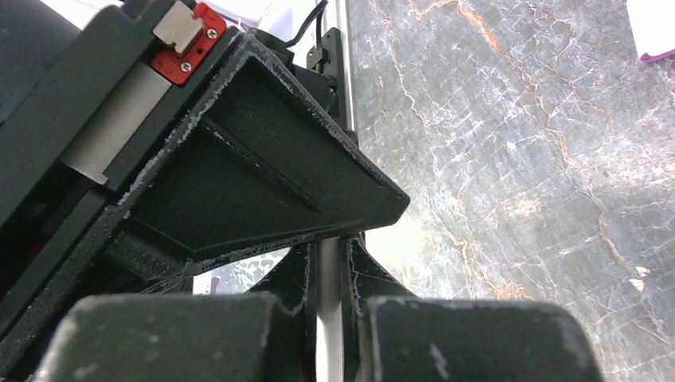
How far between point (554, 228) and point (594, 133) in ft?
0.203

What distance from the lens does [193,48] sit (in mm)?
80

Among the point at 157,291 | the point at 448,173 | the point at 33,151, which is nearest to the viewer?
the point at 33,151

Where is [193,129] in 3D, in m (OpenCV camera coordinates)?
(-0.035, -0.016, 0.085)

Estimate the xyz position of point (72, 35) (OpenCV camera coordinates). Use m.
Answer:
(-0.063, -0.038, 0.082)

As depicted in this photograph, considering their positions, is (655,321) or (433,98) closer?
(655,321)

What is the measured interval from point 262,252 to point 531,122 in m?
0.214

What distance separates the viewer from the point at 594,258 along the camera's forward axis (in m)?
0.196

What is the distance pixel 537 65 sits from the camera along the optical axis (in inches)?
9.34

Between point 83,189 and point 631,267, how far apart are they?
24.3cm

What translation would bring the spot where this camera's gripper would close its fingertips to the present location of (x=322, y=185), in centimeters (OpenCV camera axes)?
(-0.3, -1.9, -3.8)

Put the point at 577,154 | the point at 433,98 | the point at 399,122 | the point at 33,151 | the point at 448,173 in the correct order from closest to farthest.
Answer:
the point at 33,151 → the point at 577,154 → the point at 448,173 → the point at 433,98 → the point at 399,122

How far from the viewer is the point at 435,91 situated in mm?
307

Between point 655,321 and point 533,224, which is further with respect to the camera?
point 533,224

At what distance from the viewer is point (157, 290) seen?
0.093m

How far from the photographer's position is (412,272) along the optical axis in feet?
0.977

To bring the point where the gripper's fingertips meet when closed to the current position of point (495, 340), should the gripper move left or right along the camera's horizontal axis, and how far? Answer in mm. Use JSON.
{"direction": "right", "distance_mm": 16}

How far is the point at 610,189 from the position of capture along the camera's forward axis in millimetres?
194

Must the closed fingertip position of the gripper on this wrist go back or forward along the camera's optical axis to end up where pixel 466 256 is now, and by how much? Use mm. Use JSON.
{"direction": "forward", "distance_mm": 110}

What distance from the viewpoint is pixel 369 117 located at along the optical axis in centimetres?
37.6

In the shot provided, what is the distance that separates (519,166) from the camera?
0.238 meters

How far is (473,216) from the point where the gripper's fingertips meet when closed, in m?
0.153

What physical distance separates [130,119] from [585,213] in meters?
0.233

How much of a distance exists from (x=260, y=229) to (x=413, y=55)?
29.1 centimetres

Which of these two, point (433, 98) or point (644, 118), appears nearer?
point (644, 118)

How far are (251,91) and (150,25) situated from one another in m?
0.028

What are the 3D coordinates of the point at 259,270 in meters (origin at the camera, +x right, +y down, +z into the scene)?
(-0.118, 0.121, 0.528)
